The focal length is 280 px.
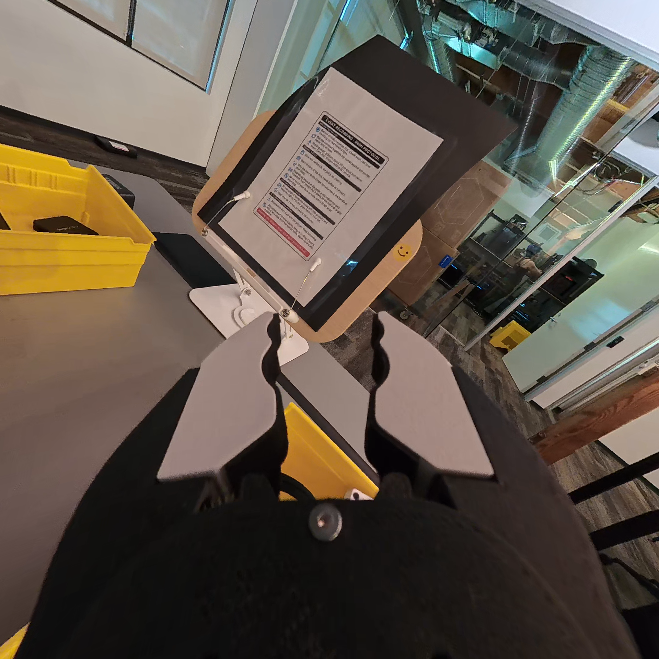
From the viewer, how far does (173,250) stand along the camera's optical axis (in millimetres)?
599

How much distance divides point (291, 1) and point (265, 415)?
3713 mm

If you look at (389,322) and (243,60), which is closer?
(389,322)

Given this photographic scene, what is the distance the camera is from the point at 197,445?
0.07 meters

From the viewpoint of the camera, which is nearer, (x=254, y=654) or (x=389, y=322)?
(x=254, y=654)

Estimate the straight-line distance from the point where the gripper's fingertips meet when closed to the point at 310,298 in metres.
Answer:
0.26

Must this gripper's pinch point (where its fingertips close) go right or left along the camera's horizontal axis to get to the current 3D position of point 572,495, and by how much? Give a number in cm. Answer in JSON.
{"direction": "right", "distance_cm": 122.6}

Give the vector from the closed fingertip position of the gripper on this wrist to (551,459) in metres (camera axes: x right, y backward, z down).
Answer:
(1.913, -2.234, 1.124)

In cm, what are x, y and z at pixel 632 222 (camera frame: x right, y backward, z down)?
(421.3, -385.0, -149.4)

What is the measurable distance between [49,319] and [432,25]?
506.6cm

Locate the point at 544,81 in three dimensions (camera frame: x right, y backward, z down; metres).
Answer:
(2.422, -3.119, -2.794)

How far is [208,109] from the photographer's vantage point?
2.88 meters

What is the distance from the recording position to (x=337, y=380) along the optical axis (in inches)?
22.93

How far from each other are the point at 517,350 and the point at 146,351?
5000 millimetres

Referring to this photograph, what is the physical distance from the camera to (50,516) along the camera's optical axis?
0.24 meters

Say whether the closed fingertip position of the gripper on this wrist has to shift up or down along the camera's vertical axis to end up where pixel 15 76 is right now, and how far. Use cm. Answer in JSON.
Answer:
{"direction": "up", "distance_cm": 169.4}

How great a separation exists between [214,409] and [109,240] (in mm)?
422

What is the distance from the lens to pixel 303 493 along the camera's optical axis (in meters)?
0.26

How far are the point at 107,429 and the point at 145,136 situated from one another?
3.40 meters

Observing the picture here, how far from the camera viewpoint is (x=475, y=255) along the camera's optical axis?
475.7 centimetres

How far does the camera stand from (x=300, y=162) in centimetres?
41.5

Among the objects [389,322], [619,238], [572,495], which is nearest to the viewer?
[389,322]

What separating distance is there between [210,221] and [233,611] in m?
0.50

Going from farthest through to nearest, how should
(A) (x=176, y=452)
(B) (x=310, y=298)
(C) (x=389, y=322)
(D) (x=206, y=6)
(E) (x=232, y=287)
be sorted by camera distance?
(D) (x=206, y=6) → (E) (x=232, y=287) → (B) (x=310, y=298) → (C) (x=389, y=322) → (A) (x=176, y=452)

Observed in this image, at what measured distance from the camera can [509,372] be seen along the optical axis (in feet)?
13.40

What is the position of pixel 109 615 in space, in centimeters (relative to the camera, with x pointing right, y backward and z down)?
(-3.2, -4.0, 4.1)

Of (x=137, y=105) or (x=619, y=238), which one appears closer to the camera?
(x=137, y=105)
